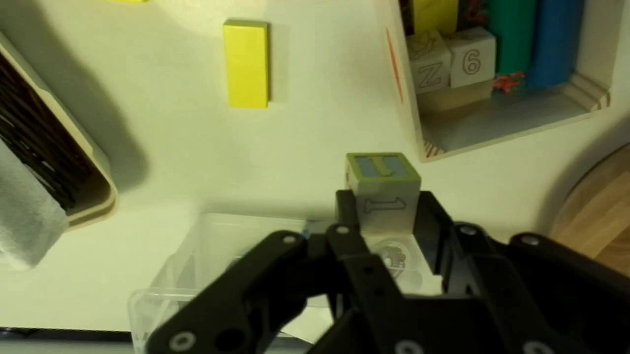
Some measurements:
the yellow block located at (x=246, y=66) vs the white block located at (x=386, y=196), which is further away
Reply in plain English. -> The yellow block.
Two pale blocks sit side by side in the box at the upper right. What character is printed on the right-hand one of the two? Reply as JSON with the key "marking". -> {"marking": "6"}
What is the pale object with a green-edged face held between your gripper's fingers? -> It is a toy block with markings on its faces.
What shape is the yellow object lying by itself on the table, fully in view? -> It is a rectangular block, longer than it is wide.
